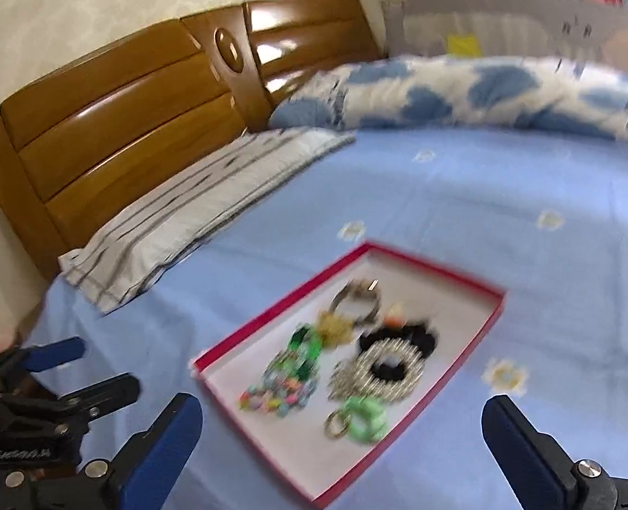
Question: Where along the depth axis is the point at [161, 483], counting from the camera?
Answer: approx. 0.071 meters

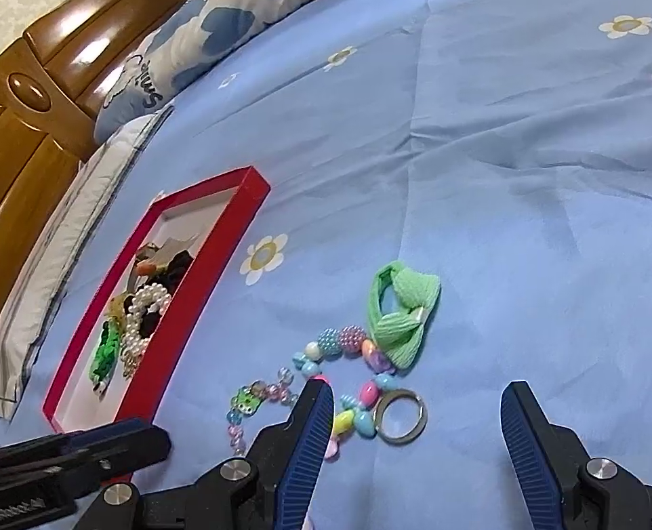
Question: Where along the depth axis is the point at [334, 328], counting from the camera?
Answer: approx. 0.221 meters

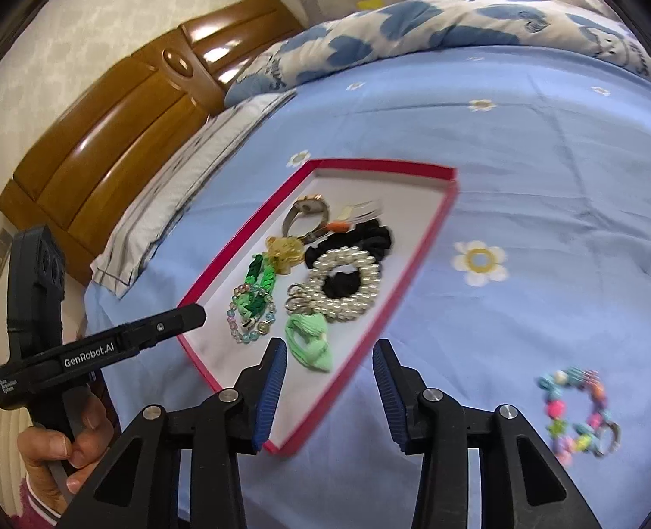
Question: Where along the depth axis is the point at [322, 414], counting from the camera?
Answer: approx. 0.159 meters

